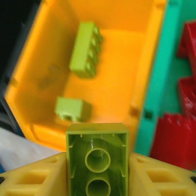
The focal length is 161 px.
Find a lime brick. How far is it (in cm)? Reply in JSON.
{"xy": [97, 147], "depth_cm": 8.2}
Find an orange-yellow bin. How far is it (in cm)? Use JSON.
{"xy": [150, 61], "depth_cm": 11.9}
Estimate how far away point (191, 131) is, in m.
0.119
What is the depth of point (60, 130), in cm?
17.2
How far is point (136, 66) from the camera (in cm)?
19.9
